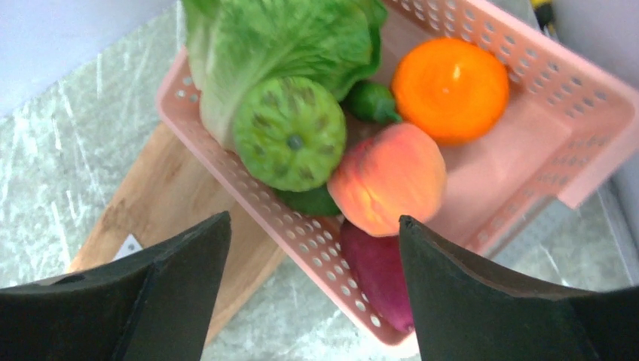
Input: Range to the spot at (426,250) (millimetres)?
Output: roughly 105 mm
Input: farther from camera: the pink lattice basket seen at (527,143) than the leafy lettuce seen at (286,37)?
Output: yes
Input: Estimate, in the real 3D scene, the distance from the leafy lettuce seen at (286,37) to the pink lattice basket seen at (527,143). Answer in millimetres.
Output: roughly 199 mm
